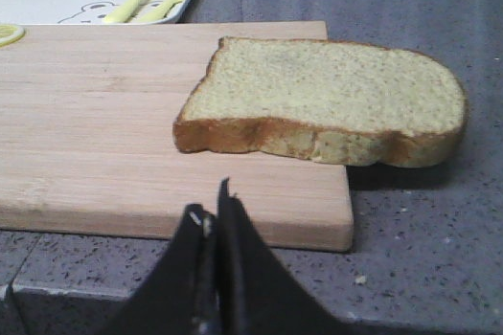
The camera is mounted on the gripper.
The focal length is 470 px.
Input: How far does the TCP still need to travel forward to reach the level of the wooden cutting board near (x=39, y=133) in metres?
Output: Roughly 0.149 m.
Input: gripper has to go left to reach the bread?
Output: No.
Input: Measure the sideways offset of the wooden cutting board from the jaws. Report lengths in metres.
Output: Left 0.099 m.
Input: Tell me how much farther the gripper must advance to line up with the bread. Report lengths in metres.
Output: Roughly 0.132 m.
